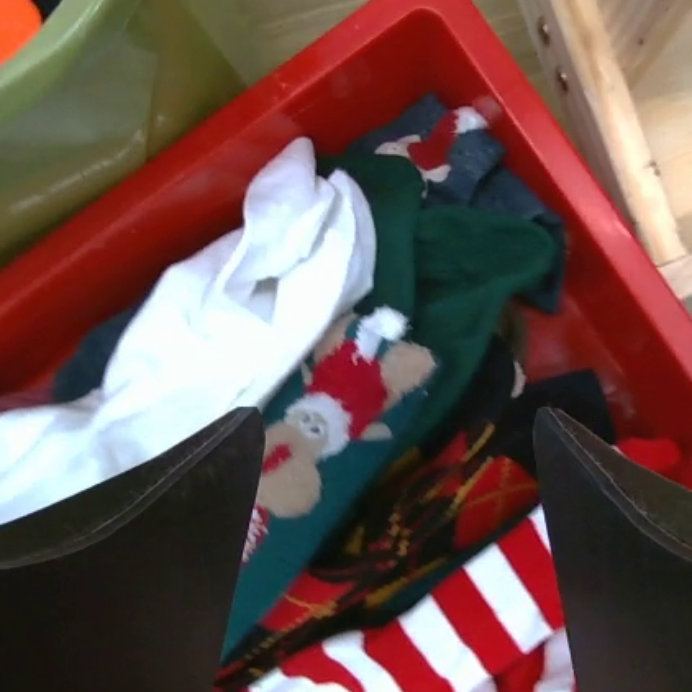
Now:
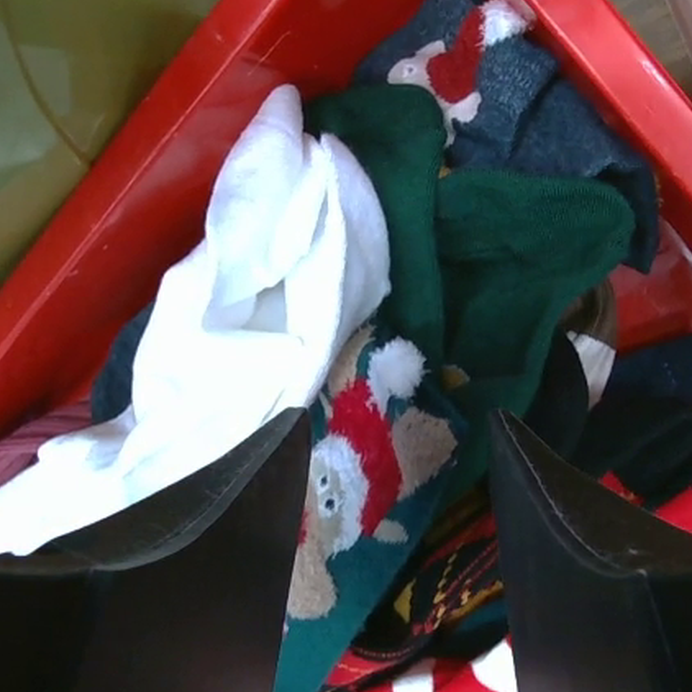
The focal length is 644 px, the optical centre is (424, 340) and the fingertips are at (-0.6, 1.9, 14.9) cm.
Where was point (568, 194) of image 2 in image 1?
[512, 227]
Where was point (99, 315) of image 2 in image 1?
[78, 313]
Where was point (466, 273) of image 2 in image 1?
[427, 288]
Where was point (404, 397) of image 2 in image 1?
[393, 339]
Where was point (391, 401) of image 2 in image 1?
[382, 344]
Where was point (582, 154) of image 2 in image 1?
[521, 209]
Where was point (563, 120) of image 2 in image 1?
[506, 190]
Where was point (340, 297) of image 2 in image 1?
[345, 276]
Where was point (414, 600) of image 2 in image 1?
[367, 535]
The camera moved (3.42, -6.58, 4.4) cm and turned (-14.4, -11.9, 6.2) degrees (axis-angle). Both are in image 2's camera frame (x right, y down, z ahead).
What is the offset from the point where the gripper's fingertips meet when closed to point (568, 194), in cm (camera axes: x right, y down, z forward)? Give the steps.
In image 1: (512, 227)
Lens distortion: small
With the camera's turn undone = (512, 227) rotated by (14.4, 11.9, -6.2) degrees = (644, 19)
Disparity in y = 19 - 194 = -175 px
Pixels from centre = 19 - 340 = -321 px
Depth = (focal length * move down - pixels from centre * move ahead) / disparity = (644 * (-6.58) - (-321) * 4.4) / (-175) = (-4237.52 - (-1412.4)) / (-175) = -2825.12 / (-175) = 16.1 cm
Right of the camera = (x - centre x) * depth / focal length = (568 - 424) * 16.1 / 644 = 3.6 cm
Down from the camera = (y - centre y) * depth / focal length = (194 - 340) * 16.1 / 644 = -3.7 cm
From the fingertips = (right, down, depth) - fingertips = (3.6, -3.7, 16.1) - (-0.6, 1.9, 14.9) = (4.2, -5.6, 1.2) cm
If I closed now, would that point be between the fingertips? no
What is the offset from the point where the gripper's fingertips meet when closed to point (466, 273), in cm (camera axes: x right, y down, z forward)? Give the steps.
In image 1: (427, 288)
Lens distortion: small
With the camera's turn undone = (427, 288) rotated by (14.4, 11.9, -6.2) degrees = (552, 107)
Disparity in y = 107 - 273 = -166 px
Pixels from centre = 107 - 340 = -233 px
Depth = (focal length * move down - pixels from centre * move ahead) / disparity = (644 * (-6.58) - (-233) * 4.4) / (-166) = (-4237.52 - (-1025.2)) / (-166) = -3212.32 / (-166) = 19.4 cm
Right of the camera = (x - centre x) * depth / focal length = (466 - 424) * 19.4 / 644 = 1.3 cm
Down from the camera = (y - centre y) * depth / focal length = (273 - 340) * 19.4 / 644 = -2.0 cm
From the fingertips = (right, down, depth) - fingertips = (1.3, -2.0, 19.4) - (-0.6, 1.9, 14.9) = (1.9, -3.9, 4.5) cm
If I closed now, would that point be between the fingertips? no
